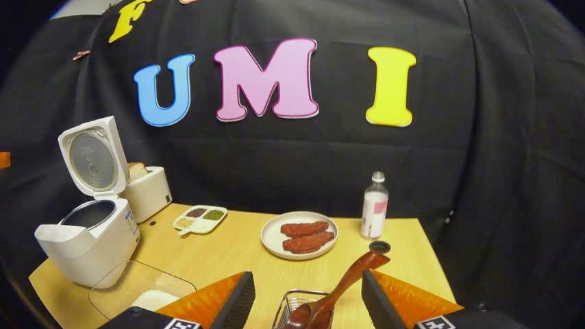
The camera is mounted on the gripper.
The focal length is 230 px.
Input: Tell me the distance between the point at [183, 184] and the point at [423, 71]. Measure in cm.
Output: 105.5cm
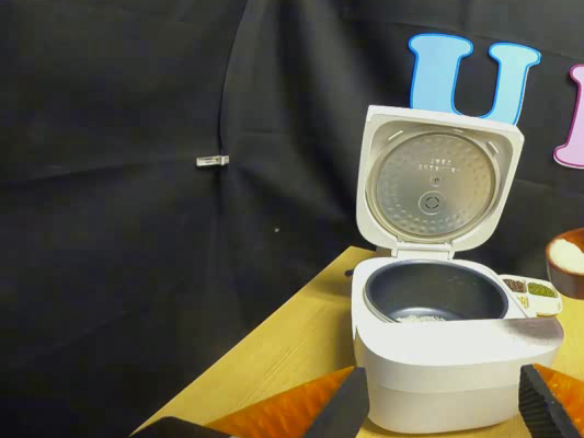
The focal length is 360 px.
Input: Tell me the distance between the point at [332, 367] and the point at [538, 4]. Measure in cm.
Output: 99.2cm
